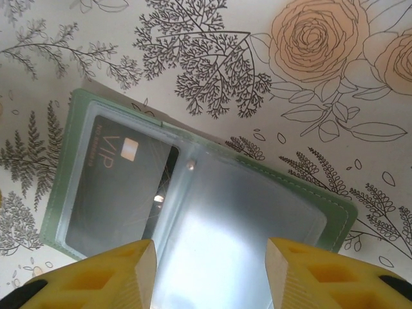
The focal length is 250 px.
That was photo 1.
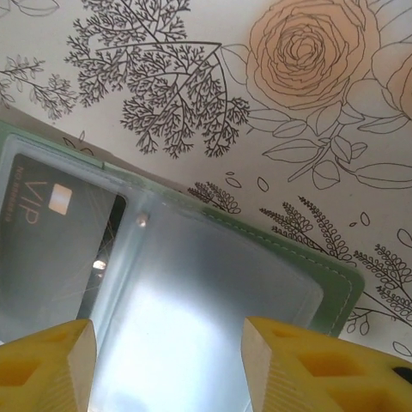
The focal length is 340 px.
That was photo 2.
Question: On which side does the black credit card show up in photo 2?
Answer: left

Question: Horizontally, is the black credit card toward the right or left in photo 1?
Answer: left

